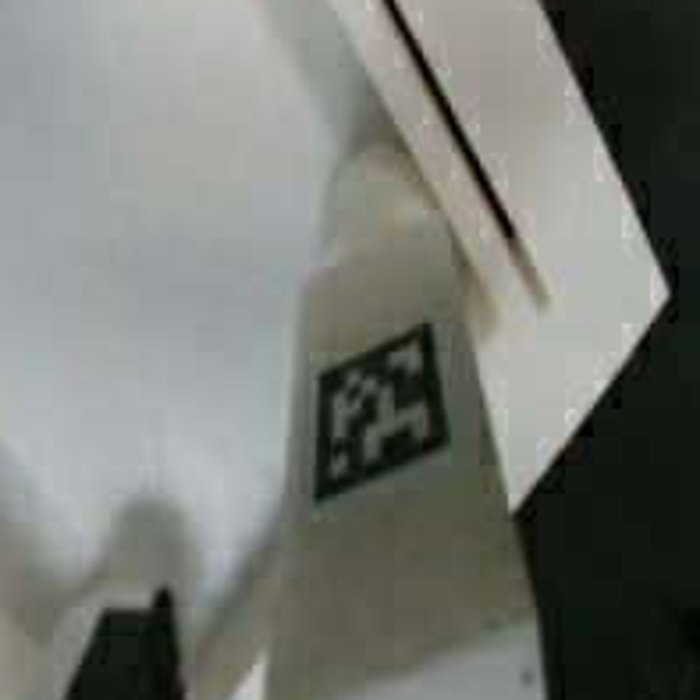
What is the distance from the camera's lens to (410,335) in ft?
0.31

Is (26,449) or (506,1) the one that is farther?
(26,449)

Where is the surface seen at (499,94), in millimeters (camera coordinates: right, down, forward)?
(31, -30, 114)

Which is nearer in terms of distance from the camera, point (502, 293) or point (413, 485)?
point (413, 485)

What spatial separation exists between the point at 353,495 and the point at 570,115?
0.07 metres

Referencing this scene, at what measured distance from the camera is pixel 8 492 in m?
0.17

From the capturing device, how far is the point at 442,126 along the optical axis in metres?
0.12

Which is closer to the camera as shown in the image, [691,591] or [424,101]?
[424,101]

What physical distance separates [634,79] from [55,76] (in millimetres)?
144

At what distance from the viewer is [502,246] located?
12.3cm

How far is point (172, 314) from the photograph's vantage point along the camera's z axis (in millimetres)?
155

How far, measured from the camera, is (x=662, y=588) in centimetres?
18.4

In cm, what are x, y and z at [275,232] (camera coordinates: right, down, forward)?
(-2.0, -1.7, 14.9)

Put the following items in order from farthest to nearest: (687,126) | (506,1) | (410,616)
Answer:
(687,126) > (506,1) > (410,616)

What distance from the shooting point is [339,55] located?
13.7cm

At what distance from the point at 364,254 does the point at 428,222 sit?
0.043 ft

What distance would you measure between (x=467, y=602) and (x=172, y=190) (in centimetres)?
11.0

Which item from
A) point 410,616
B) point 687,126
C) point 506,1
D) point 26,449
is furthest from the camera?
point 26,449

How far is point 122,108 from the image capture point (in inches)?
5.55

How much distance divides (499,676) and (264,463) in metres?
0.12

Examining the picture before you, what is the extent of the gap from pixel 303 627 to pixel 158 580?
0.12 metres

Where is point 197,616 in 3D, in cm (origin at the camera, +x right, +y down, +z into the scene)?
(-4.8, 4.8, 18.1)

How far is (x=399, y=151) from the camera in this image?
5.43 inches
